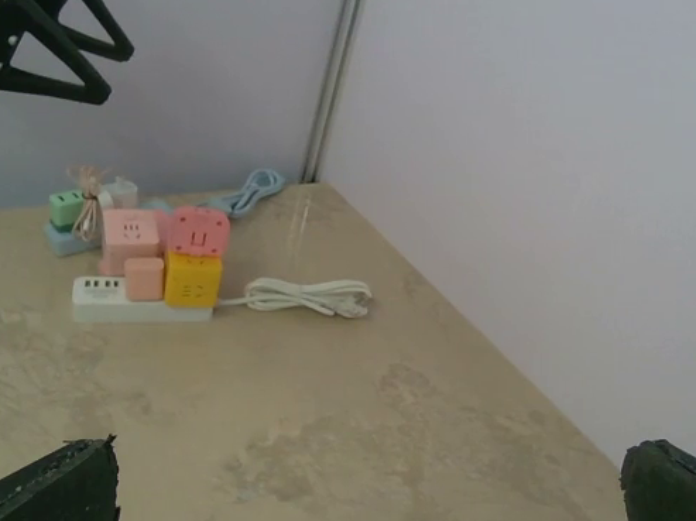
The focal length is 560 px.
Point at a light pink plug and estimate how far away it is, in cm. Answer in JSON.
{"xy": [144, 271], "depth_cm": 63.0}
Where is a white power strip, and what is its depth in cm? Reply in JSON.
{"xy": [100, 300], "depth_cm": 63.8}
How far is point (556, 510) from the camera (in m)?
0.613
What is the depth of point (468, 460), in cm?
63.5
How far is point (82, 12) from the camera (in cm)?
69.8
